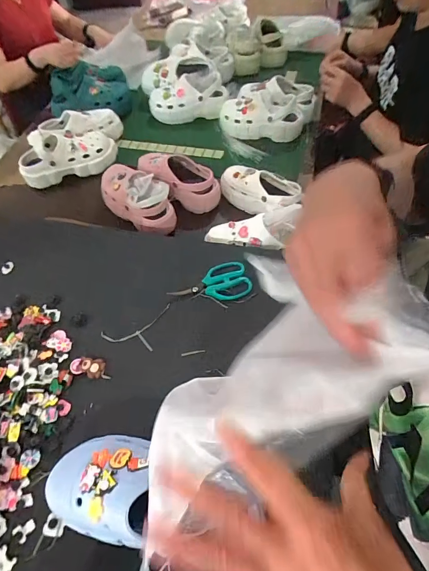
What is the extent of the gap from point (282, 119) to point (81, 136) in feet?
2.020

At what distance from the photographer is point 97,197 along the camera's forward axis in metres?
1.103

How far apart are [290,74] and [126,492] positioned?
137.3 centimetres

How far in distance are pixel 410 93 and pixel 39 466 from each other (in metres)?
1.236

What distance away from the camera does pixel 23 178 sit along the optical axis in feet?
3.419

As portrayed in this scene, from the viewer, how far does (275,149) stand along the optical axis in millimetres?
1064

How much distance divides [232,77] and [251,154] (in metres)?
0.425

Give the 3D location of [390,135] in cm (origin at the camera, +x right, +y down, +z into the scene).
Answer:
(53.3, -45.5, 106.3)

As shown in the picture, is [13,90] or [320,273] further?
[13,90]

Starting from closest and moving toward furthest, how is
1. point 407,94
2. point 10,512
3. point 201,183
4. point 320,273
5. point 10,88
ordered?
point 320,273, point 10,512, point 201,183, point 407,94, point 10,88

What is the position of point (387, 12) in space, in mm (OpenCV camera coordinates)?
(657, -1039, 1333)

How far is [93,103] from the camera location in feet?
4.016

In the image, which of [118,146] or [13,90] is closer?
[118,146]

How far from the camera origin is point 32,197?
107.0 centimetres

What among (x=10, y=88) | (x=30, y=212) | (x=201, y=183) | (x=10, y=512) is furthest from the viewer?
(x=10, y=88)

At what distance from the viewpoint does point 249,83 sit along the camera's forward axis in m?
1.167

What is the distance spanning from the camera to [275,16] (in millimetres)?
1375

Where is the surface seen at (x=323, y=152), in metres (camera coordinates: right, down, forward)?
(0.326, -0.400, 1.053)

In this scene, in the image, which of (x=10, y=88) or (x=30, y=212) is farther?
(x=10, y=88)

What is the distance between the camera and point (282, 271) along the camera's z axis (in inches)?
16.41

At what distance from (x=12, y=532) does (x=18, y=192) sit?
2.997ft

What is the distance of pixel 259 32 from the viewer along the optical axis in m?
1.283

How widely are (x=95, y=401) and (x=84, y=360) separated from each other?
0.068 m
